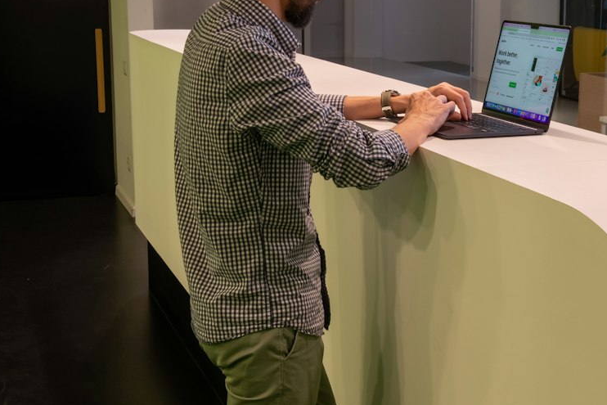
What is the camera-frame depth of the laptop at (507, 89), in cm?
229.9
